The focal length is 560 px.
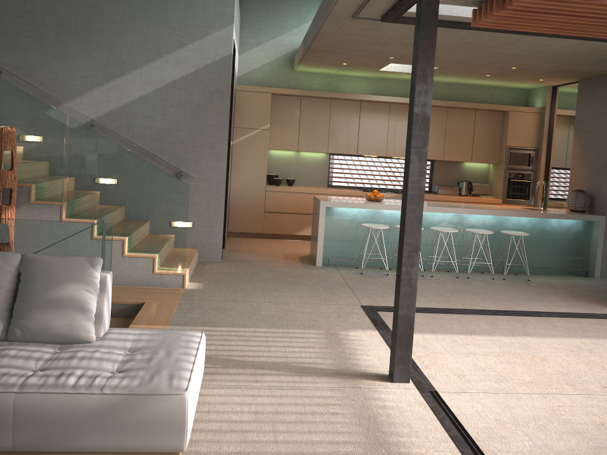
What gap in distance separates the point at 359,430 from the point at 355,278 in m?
3.86

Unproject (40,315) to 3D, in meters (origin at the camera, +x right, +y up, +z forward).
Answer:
(-1.49, -0.49, 3.23)

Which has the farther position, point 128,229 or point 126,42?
point 126,42

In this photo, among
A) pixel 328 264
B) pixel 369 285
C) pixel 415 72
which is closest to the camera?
pixel 415 72

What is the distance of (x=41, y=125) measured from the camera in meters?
5.81

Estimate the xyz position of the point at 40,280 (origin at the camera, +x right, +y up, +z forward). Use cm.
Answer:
(-152, -30, 327)

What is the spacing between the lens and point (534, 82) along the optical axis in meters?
9.29

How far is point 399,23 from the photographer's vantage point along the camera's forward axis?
546 cm

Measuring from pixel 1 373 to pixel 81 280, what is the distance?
0.66 meters

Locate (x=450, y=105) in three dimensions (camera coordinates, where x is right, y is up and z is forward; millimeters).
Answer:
(2555, 2113, 9575)

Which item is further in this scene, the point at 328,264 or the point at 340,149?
the point at 340,149

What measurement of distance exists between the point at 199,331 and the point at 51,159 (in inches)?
128

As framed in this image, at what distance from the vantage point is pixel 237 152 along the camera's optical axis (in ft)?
30.7

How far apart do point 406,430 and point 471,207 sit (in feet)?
16.7

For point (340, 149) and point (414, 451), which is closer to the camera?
point (414, 451)

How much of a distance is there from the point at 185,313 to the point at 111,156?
1929mm

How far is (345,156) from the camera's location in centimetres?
1031

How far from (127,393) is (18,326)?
977 millimetres

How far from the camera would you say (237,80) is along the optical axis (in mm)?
9778

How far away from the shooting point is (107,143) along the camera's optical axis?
590 cm

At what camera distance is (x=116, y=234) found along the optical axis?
19.8ft

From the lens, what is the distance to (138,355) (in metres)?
3.14

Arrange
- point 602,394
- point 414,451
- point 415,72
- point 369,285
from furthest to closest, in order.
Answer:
point 369,285
point 602,394
point 415,72
point 414,451
